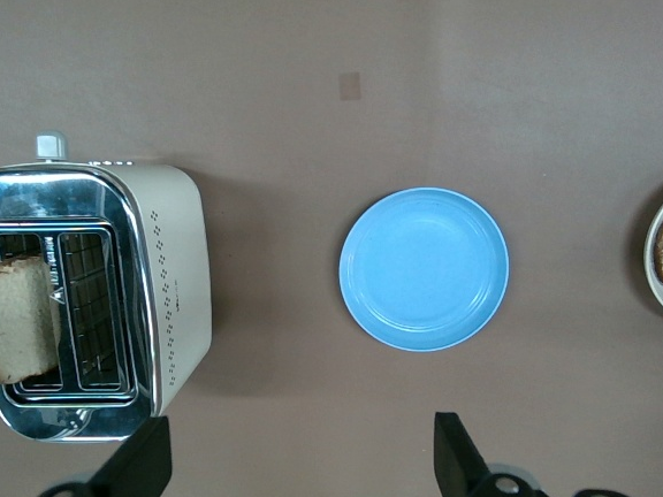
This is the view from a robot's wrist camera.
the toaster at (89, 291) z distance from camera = 39.6 centimetres
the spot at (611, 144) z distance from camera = 51.1 centimetres
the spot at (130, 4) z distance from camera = 49.8 centimetres
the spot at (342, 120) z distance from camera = 51.5 centimetres
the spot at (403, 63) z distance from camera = 50.2 centimetres
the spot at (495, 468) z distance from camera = 59.3 centimetres
